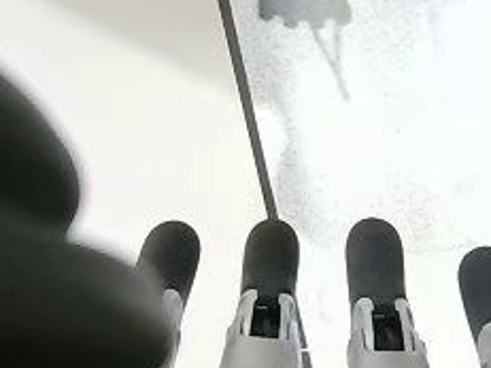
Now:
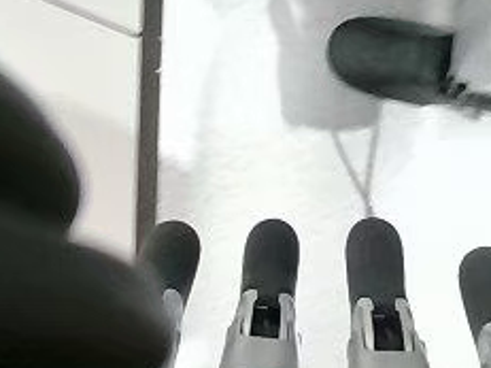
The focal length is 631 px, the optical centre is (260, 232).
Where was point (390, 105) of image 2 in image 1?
out of view
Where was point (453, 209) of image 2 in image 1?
out of view
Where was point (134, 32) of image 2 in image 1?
out of view
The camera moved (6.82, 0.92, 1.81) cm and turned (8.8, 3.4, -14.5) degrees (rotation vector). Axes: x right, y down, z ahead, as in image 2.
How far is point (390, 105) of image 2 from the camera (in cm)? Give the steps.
Match in image 1: out of view, so can't triangulate
Depth ≈ 56.0 cm
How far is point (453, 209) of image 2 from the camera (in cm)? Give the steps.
Match in image 1: out of view, so can't triangulate
Depth ≈ 55.3 cm
